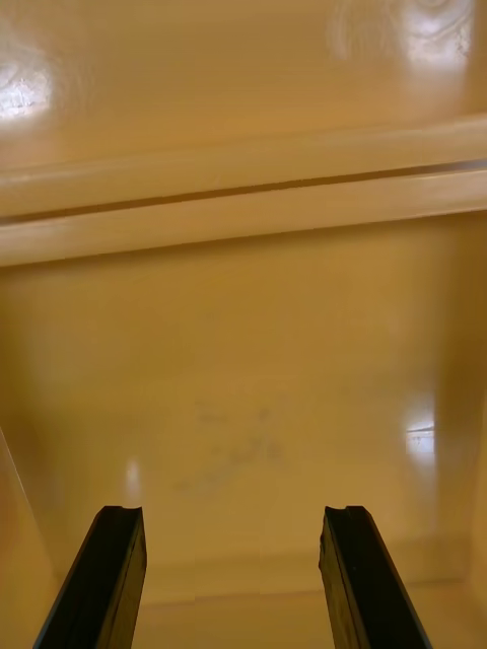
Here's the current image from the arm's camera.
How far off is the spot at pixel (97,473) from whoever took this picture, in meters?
0.257 meters.
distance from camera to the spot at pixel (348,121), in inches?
7.6 inches.
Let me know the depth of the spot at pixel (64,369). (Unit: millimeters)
233 millimeters.
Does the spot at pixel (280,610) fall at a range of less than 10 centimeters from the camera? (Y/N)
N.
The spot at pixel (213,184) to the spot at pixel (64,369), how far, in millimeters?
151 millimeters.
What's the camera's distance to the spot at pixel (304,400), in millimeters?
243 millimeters.
